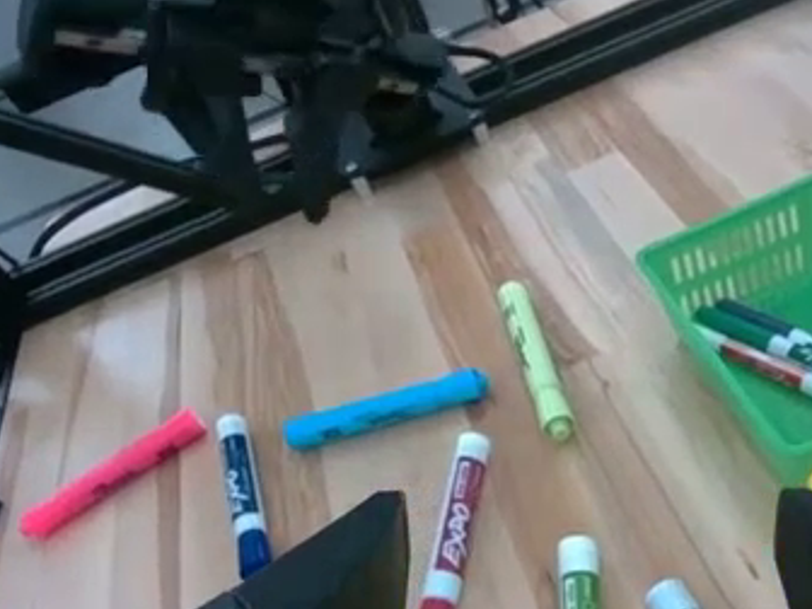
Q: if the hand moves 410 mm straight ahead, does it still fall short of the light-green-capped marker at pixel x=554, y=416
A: Nope.
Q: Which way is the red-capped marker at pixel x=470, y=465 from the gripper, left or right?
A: left
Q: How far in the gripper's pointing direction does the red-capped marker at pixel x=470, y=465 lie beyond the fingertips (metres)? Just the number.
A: 0.266
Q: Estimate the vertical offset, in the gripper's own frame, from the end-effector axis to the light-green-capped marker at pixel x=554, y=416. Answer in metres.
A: down 0.104
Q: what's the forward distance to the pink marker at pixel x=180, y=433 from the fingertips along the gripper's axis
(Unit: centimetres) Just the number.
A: 34.5
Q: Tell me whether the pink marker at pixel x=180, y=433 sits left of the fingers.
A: Yep.
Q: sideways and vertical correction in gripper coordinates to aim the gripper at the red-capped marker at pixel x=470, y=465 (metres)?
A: left 0.036; down 0.125
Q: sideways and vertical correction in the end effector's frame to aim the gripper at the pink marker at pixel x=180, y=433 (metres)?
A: left 0.220; down 0.144
